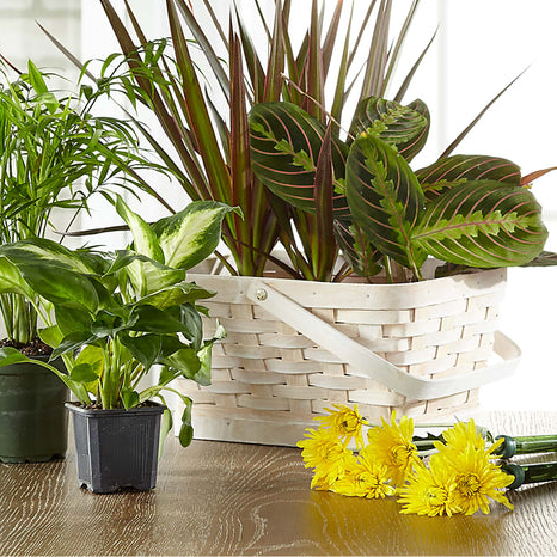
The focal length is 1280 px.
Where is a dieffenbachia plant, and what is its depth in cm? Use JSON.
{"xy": [108, 307], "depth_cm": 103.1}
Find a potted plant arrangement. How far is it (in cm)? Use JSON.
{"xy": [335, 220], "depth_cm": 116.3}
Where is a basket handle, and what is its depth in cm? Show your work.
Location: (375, 360)
Endpoints: (249, 298), (509, 374)
Apparent size = √((509 − 249)² + (374 − 298)²) = 271 px
Real size ≈ 24.0 cm
Depth = focal length × real size ÷ apparent size = 1280 × 24.0 ÷ 271 = 113.4 cm
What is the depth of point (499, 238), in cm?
109.8
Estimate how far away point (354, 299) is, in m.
1.133
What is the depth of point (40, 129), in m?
1.103
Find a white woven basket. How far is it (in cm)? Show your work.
Location: (346, 352)
Endpoints: (181, 383), (508, 340)
Apparent size = √((508 − 181)² + (383 − 340)²) = 330 px
Real size ≈ 30.2 cm
Depth = focal length × real size ÷ apparent size = 1280 × 30.2 ÷ 330 = 117.1 cm
